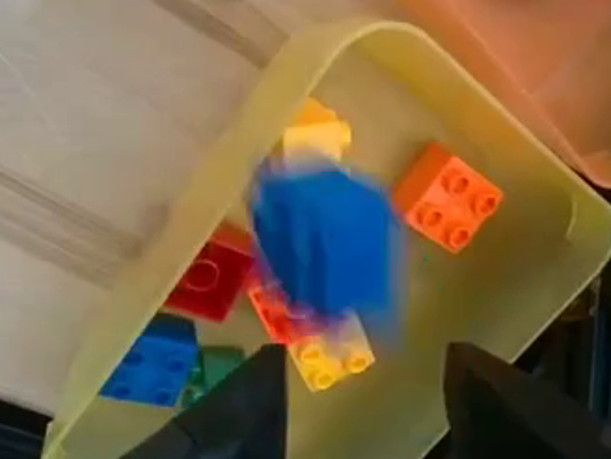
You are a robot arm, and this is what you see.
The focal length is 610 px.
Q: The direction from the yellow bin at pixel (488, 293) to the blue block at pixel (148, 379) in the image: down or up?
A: down
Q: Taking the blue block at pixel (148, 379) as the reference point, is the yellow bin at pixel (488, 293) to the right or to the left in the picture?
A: right
